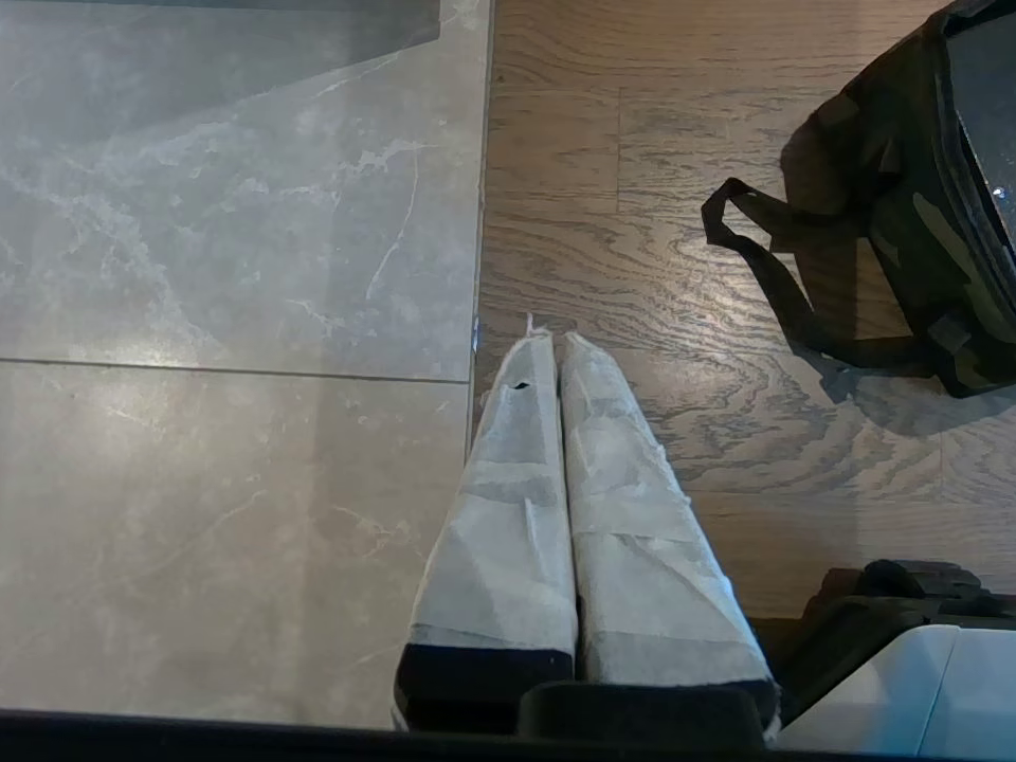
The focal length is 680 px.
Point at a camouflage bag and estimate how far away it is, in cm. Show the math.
Pixel: (924, 215)
Edges: (855, 79), (980, 391)
Size in pixels = √((980 − 855)² + (391 − 79)²) = 336 px
Real size ≈ 28.2 cm
Distance from the camera = focal length × real size / size in pixels = 680 × 28.2 / 336 = 57.1 cm
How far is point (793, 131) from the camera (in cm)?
63.3
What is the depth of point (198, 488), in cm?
59.6
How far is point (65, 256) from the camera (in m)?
0.62
